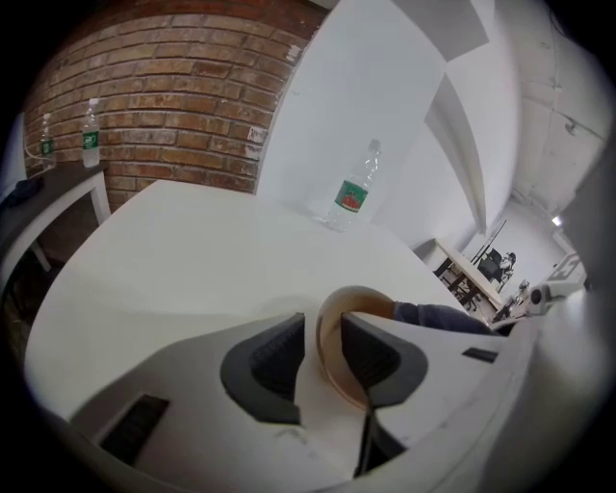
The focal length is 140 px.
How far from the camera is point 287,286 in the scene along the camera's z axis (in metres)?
0.169

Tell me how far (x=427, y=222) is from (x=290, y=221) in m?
1.262

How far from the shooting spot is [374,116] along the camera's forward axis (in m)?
0.289

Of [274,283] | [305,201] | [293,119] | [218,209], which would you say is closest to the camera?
[274,283]

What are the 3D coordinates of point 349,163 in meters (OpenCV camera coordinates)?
(0.091, -0.217, 0.361)

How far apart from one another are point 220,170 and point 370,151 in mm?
458

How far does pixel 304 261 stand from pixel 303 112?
0.316 meters

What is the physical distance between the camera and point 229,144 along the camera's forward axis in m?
0.365

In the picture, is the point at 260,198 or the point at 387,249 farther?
the point at 387,249

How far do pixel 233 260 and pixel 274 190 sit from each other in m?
0.239

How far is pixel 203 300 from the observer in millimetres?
111

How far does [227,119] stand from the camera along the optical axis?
31.5 cm

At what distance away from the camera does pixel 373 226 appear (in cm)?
51.6

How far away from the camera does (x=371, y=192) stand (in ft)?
1.453

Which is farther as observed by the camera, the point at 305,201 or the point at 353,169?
the point at 305,201

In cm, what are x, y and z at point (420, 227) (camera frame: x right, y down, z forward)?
(86.6, -12.3, 105.4)

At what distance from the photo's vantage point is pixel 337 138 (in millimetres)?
309

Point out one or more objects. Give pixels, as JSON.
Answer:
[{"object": "water bottle", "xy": [353, 192]}, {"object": "tan bowl", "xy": [337, 342]}]
